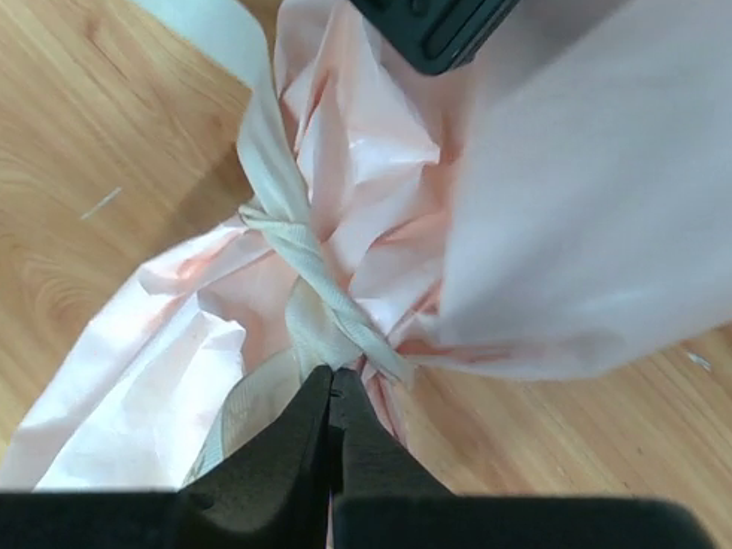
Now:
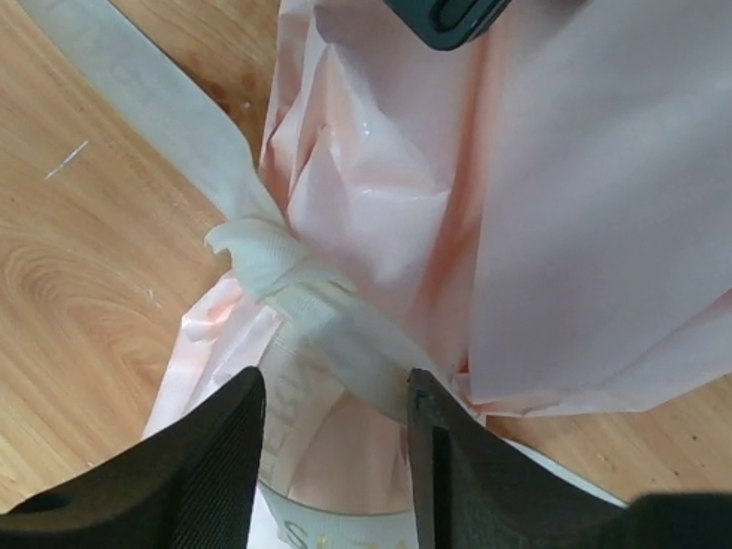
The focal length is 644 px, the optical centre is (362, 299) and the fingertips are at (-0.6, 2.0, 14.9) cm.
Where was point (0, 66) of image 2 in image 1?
[51, 124]
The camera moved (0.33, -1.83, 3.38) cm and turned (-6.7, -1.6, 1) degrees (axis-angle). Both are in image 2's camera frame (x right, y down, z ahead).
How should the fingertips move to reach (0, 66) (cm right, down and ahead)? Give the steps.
In image 1: (51, 124)
Lens distortion: small
With the camera's turn undone = (51, 124) rotated by (6.7, 1.6, -1) degrees = (58, 49)
Disparity in x = 58 - 0 = 58 px
Pixels from centre = 58 - 362 = -304 px
Depth = (focal length * move right - pixels from centre * move ahead) / disparity = (644 * 0.33 - (-304) * 3.38) / 58 = (212.52 - (-1027.52)) / 58 = 1240.04 / 58 = 21.4 cm
Right of the camera ~ -12.2 cm
Down from the camera ~ -7.8 cm
From the fingertips = (right, down, depth) - fingertips = (-12.2, -7.8, 21.4) - (-0.6, 2.0, 14.9) = (-11.6, -9.8, 6.5) cm
Is that point where the fingertips would close? no
